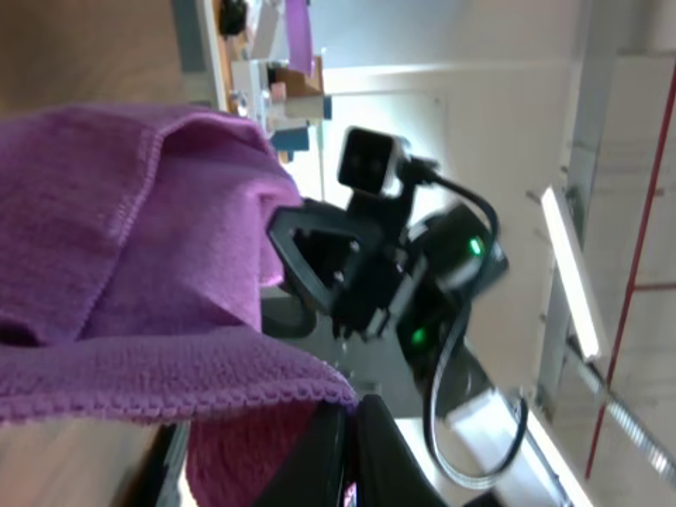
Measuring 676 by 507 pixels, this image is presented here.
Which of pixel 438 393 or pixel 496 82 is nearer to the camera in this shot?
pixel 438 393

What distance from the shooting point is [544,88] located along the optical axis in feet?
11.087

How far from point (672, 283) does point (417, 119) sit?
2037 mm

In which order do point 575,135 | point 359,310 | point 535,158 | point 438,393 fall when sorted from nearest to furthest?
point 359,310 → point 438,393 → point 575,135 → point 535,158

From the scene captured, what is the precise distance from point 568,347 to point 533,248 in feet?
2.655

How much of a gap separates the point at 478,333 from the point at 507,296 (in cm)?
39.1

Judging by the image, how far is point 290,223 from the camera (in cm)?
25.2

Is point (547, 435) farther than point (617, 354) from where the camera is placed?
Yes

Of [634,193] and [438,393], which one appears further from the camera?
[634,193]

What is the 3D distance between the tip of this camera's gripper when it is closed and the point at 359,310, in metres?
0.190

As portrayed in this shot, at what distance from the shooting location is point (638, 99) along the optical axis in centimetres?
274.8

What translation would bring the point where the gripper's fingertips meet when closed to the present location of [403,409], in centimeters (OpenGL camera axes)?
(52.2, -120.7, -353.9)

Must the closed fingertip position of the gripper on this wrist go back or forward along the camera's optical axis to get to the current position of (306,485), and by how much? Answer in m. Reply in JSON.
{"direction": "back", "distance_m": 0.036}

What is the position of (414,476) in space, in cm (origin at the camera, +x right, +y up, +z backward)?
(1.0, -3.0, -6.1)

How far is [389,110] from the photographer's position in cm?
344.8

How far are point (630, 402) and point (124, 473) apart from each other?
3.676m

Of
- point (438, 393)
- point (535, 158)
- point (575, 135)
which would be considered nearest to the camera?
point (438, 393)

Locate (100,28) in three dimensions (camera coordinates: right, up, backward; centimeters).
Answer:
(-25.5, 24.1, -49.2)

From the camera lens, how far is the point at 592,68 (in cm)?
296.4

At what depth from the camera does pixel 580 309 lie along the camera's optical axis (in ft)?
9.110

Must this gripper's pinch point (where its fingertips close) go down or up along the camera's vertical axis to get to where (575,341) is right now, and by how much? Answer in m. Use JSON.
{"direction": "down", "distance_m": 0.638}

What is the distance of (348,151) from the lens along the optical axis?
1.044 ft

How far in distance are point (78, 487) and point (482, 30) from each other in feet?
11.604

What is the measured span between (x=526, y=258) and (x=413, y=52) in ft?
5.990

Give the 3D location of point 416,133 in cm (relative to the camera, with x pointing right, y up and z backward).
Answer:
(59.7, 91.9, -348.5)

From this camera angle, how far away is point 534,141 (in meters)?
3.526

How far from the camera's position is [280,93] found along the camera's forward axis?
1742mm
